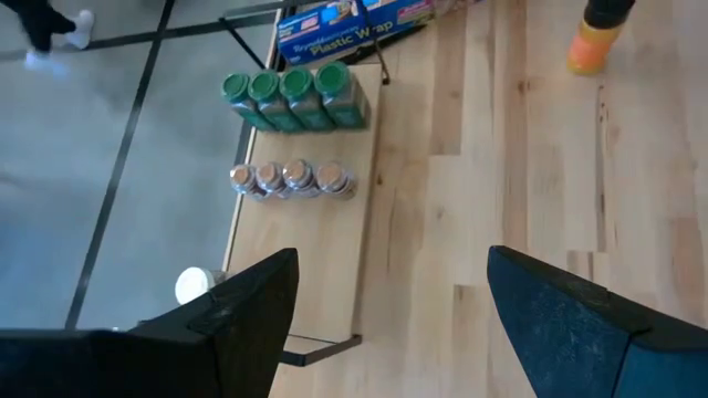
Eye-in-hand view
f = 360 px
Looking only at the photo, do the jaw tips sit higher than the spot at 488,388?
Yep
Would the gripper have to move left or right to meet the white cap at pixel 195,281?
Left
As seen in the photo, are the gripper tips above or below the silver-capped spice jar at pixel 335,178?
Below
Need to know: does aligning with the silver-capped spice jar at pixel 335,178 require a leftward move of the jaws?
Yep
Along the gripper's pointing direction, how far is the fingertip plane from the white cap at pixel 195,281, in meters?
Roughly 0.253 meters
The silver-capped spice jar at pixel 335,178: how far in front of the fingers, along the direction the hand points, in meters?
Roughly 0.337 meters
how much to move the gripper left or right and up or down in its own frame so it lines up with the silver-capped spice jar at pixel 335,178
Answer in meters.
0.037 meters to the left; 0.070 meters down
